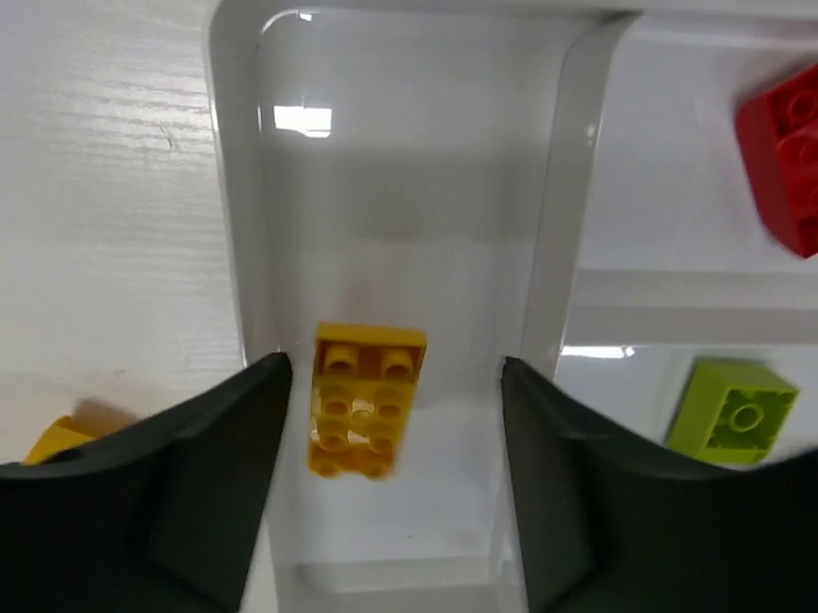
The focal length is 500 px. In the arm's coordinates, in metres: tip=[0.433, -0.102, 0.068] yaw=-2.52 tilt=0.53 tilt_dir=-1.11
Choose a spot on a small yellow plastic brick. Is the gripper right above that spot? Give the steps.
Small yellow plastic brick: at (368, 399)
Going straight down, the gripper lands at: (388, 367)
Error right in the picture ≈ -0.005 m
Error up in the picture ≈ -0.011 m
Picture right, in the arm's axes = (cos(yaw), sin(yaw)) = (cos(-2.52), sin(-2.52)) = (-0.813, -0.582)
Picture up, in the arm's axes = (-sin(yaw), cos(yaw)) = (0.582, -0.813)
Move = error right × picture right + error up × picture up = -0.005 × (-0.813, -0.582) + (-0.011) × (0.582, -0.813) = (-0.002, 0.012) m
New position = tip + move = (0.433, -0.102) + (-0.002, 0.012) = (0.431, -0.090) m
Length of the move = √((-0.002)² + 0.012²) = 0.012 m
Lined up (within 0.02 m)? 0.012 < 0.02, so yes
